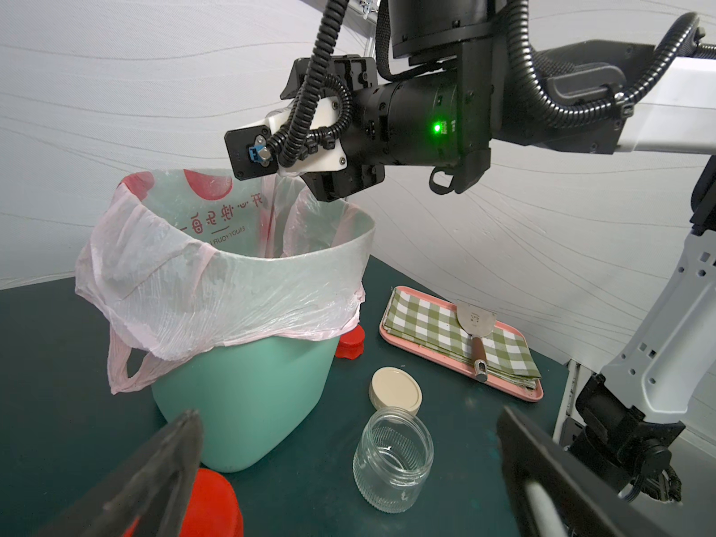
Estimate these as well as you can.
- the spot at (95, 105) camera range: 444mm
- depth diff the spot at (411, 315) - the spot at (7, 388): 326mm
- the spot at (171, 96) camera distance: 513mm
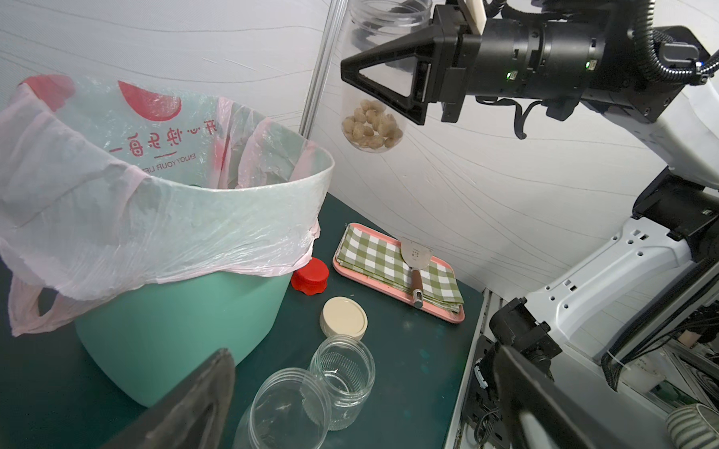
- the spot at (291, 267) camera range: 234mm
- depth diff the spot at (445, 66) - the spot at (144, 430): 114mm
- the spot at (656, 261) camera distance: 346mm
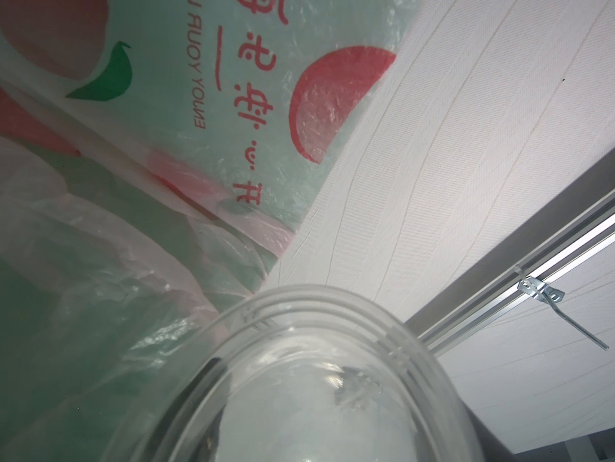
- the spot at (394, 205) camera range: 442mm
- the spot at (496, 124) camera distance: 345mm
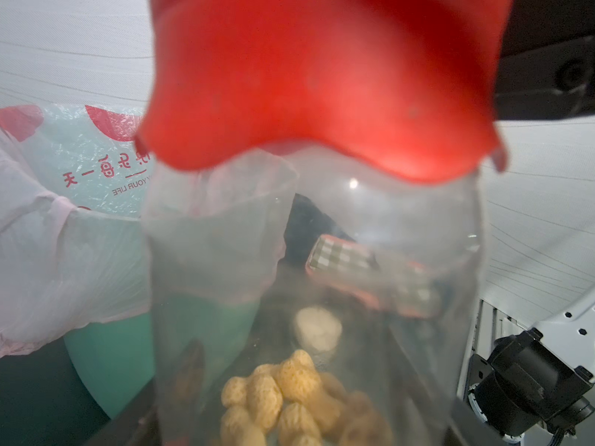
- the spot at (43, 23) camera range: 366mm
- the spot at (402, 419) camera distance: 83mm
